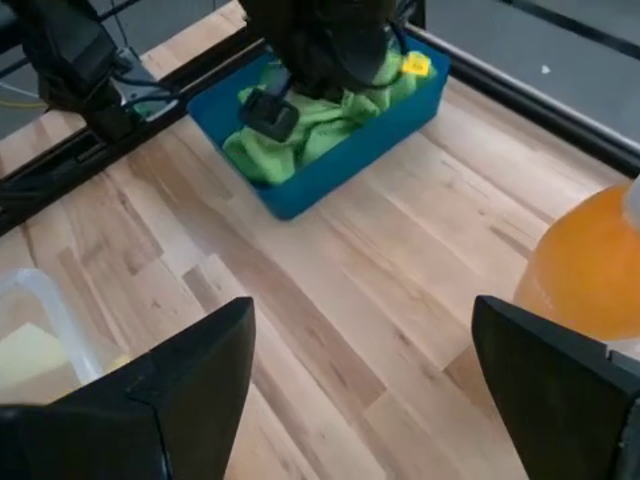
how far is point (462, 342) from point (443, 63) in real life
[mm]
about 299 mm
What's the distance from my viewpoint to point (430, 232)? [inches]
about 17.4 in
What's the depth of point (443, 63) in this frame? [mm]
about 473 mm
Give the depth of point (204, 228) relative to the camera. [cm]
about 50.5 cm
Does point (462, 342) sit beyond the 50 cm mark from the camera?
no
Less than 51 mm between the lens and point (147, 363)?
no
